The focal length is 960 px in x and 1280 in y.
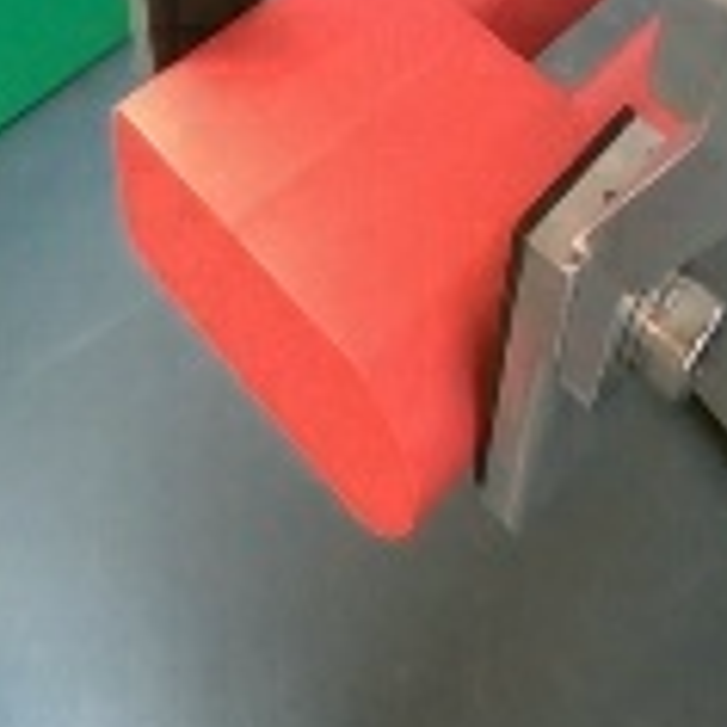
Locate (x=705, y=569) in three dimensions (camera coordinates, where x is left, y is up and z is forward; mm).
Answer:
(-88, -40, 249)

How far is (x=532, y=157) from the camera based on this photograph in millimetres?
142

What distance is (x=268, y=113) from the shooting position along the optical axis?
14.4 centimetres

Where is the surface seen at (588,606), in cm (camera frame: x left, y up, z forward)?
(-5.7, -4.6, 24.3)

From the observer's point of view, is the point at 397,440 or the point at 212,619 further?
the point at 212,619

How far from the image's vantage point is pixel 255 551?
24.8 centimetres

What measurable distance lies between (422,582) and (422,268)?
0.127 m

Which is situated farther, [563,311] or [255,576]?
[255,576]

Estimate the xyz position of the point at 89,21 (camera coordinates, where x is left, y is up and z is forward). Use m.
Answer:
(0.095, 0.088, 0.333)

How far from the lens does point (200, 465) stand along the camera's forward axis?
10.26 inches

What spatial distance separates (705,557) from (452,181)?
147mm

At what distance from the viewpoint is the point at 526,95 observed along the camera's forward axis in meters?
0.148

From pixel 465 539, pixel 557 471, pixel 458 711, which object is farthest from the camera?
pixel 465 539

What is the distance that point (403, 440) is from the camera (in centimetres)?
12.3

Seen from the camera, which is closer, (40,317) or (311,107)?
(311,107)

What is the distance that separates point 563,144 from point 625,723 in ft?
0.416

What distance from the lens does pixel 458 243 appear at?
0.132 m

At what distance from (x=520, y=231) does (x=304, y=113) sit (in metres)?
0.043

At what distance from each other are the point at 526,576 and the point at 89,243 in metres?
0.155

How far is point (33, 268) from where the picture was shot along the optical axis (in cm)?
29.4

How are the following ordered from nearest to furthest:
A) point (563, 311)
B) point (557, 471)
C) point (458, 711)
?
point (563, 311) → point (557, 471) → point (458, 711)

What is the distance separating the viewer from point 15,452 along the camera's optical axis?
0.261 metres

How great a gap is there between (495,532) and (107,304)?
0.126m
